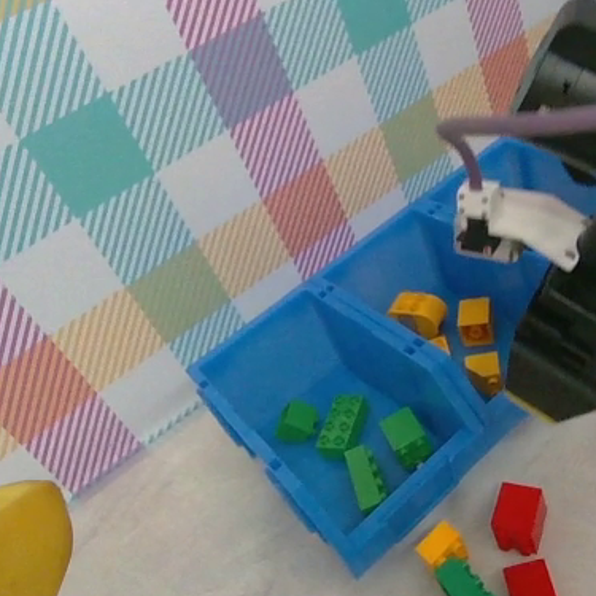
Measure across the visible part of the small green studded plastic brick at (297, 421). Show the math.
Physical size: about 4.1 cm
Edges: (291, 442), (304, 403)
Size in the image = sqrt((304 - 291)^2 + (442 - 403)^2) = 41 px
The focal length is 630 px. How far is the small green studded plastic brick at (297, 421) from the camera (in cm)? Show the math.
Depth = focal length * physical size / size in the image = 630 * 4.1 / 41 = 63.0 cm
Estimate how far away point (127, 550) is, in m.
0.597
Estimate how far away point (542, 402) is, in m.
0.358
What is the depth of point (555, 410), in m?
0.356
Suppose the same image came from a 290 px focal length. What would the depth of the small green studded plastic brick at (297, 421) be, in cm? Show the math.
Depth = focal length * physical size / size in the image = 290 * 4.1 / 41 = 29.0 cm
